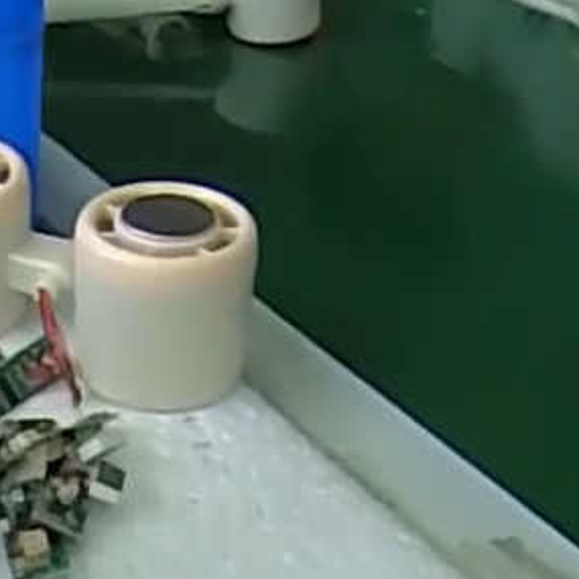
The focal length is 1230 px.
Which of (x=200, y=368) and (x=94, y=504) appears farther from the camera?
(x=200, y=368)

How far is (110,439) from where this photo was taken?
0.36 meters

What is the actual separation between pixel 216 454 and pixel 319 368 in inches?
2.66

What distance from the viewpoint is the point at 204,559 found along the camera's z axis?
1.092 feet

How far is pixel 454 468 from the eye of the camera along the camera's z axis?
38.9cm

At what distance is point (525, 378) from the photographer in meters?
1.27

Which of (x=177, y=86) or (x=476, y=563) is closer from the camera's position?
(x=476, y=563)

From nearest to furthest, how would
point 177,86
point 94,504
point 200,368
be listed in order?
point 94,504 < point 200,368 < point 177,86

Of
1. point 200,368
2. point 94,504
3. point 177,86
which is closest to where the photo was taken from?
point 94,504

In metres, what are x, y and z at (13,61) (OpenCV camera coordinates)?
(-0.097, -0.080, 0.430)

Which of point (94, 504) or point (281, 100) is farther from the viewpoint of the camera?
point (281, 100)

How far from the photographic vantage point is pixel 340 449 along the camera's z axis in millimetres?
396

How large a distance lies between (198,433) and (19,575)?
0.08 meters

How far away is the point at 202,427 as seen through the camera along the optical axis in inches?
15.20

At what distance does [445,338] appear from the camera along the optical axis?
126.6cm

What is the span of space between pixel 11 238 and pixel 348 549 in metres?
0.15

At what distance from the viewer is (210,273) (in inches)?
14.83

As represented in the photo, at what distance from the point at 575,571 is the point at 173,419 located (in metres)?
0.13

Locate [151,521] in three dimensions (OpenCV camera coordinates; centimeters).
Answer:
(-3.9, 6.4, 34.9)

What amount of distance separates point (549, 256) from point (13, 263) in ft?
2.83

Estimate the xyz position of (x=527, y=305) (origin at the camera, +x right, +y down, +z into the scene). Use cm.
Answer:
(23.7, 1.6, 122.7)

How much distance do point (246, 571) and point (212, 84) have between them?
0.45 m

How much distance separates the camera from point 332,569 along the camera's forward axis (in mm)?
338
